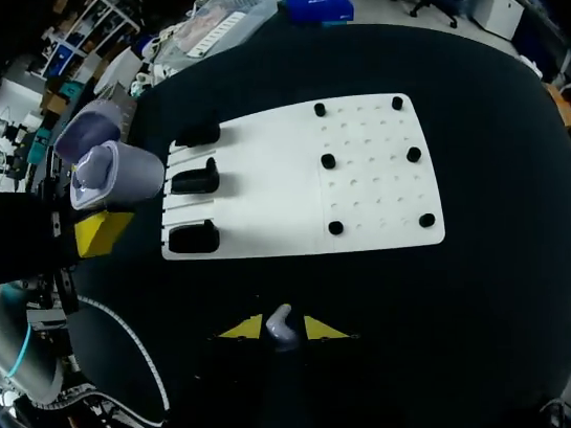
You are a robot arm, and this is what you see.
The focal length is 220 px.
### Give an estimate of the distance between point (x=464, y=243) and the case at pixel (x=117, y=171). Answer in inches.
9.8

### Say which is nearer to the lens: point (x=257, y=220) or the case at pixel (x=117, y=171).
case at pixel (x=117, y=171)

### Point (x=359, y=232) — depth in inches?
7.0

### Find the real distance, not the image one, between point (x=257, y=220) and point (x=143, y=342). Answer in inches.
10.0

